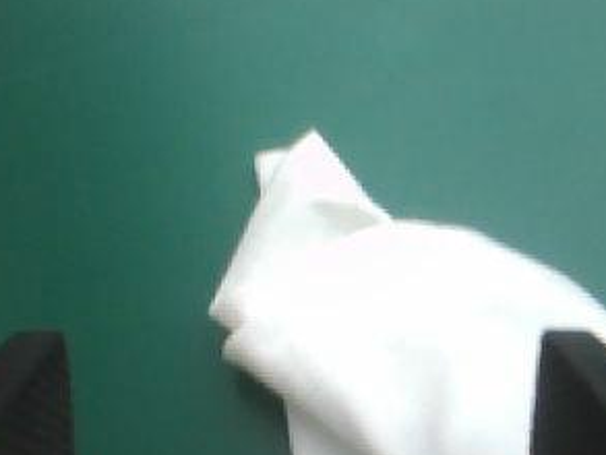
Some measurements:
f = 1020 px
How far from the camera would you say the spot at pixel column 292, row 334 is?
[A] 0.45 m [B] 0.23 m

B

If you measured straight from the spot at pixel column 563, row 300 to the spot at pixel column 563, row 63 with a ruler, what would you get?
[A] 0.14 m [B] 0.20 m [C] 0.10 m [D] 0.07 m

D

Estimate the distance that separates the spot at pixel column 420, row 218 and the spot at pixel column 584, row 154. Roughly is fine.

0.04 m

